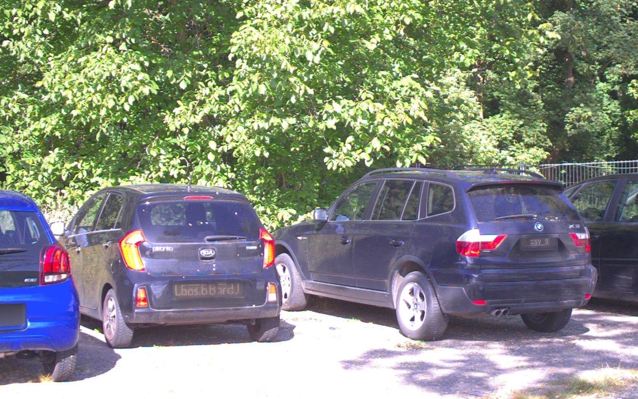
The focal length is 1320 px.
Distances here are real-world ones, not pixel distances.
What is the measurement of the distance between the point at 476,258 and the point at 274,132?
8034 mm

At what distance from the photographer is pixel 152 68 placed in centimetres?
2176

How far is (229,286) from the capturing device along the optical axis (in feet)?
38.5

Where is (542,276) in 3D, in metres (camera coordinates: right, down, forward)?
(2.10, 0.72, 12.43)

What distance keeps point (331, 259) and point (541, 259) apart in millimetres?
2770

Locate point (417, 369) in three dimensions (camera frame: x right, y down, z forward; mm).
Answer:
(826, 1426, 11139)

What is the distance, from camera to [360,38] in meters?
20.3

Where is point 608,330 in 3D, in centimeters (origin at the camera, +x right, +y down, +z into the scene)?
(309, 139, 1408)

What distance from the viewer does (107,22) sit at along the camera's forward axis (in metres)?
20.7

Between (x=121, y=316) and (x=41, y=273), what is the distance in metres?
2.28

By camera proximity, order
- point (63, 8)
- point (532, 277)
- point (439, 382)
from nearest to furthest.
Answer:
point (439, 382) → point (532, 277) → point (63, 8)

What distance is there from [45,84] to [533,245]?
1256 centimetres

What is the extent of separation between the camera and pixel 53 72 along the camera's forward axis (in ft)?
75.9

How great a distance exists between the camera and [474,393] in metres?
10.0

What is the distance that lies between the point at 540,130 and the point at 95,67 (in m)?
17.4

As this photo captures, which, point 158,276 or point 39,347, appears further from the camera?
point 158,276

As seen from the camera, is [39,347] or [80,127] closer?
[39,347]

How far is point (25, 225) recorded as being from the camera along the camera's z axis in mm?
10480

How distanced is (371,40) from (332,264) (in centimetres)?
594

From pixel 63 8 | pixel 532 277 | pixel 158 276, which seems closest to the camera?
pixel 158 276

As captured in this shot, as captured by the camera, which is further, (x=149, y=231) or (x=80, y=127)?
(x=80, y=127)

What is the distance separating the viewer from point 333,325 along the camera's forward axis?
14.0 metres

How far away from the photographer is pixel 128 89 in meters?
19.8
